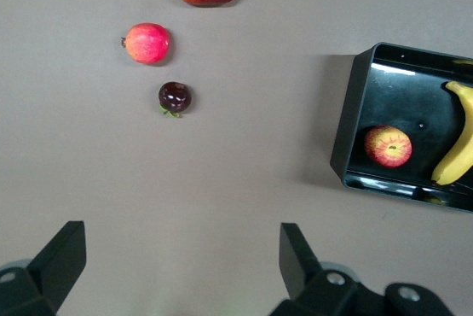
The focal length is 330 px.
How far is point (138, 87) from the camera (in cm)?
65.9
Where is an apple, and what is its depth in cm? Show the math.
Position in the image: (389, 145)
Edge pixels: (378, 162), (397, 129)
Apparent size = sqrt((397 - 378)^2 + (162 - 129)^2) = 38 px
Physical size: about 6.7 cm
Depth = focal length * physical size / apparent size = 330 * 6.7 / 38 = 58.2 cm
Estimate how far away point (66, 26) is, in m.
0.66
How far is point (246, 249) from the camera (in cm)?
67.1
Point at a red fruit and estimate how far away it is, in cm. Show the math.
Position in the image: (146, 42)
Edge pixels: (132, 26), (163, 57)
Apparent size = sqrt((163 - 132)^2 + (57 - 26)^2) = 44 px
Physical size: about 7.6 cm
Depth = focal length * physical size / apparent size = 330 * 7.6 / 44 = 57.0 cm
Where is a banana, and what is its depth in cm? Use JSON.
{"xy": [457, 162], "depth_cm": 58.3}
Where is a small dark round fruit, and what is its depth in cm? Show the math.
Position in the image: (175, 94)
Edge pixels: (158, 99), (191, 99)
Apparent size = 191 - 158 = 33 px
Physical size: about 5.9 cm
Depth = focal length * physical size / apparent size = 330 * 5.9 / 33 = 59.0 cm
